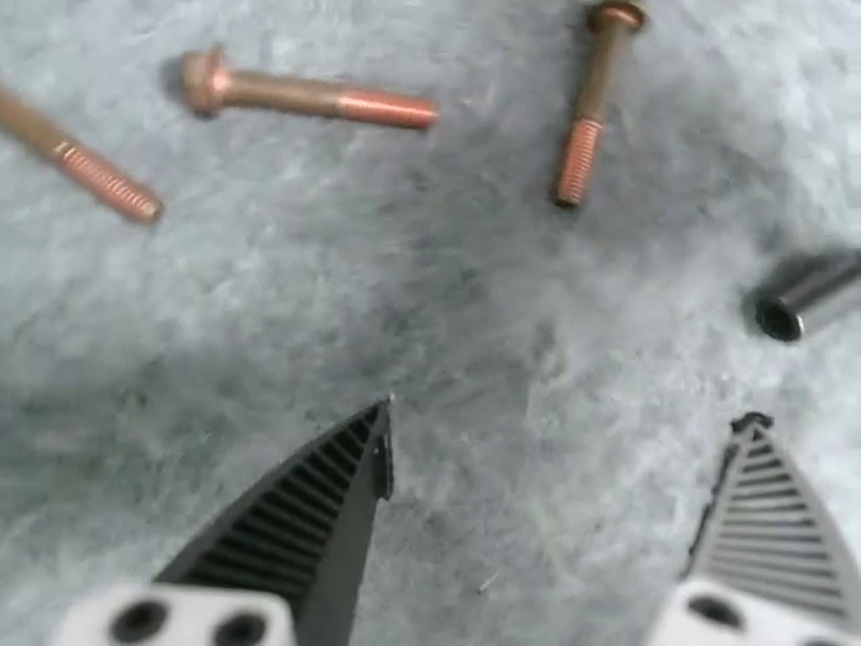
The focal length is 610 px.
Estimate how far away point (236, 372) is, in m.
0.18
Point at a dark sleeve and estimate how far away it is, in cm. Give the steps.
Position in the image: (807, 295)
Edge pixels: (802, 275), (826, 323)
Size in pixels = √((826 − 802)² + (323 − 275)²) = 54 px
True size ≈ 1.7 cm
Depth = focal length × true size ÷ size in pixels = 610 × 1.7 ÷ 54 = 19.2 cm
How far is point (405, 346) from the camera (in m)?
0.18
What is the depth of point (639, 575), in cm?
18.6
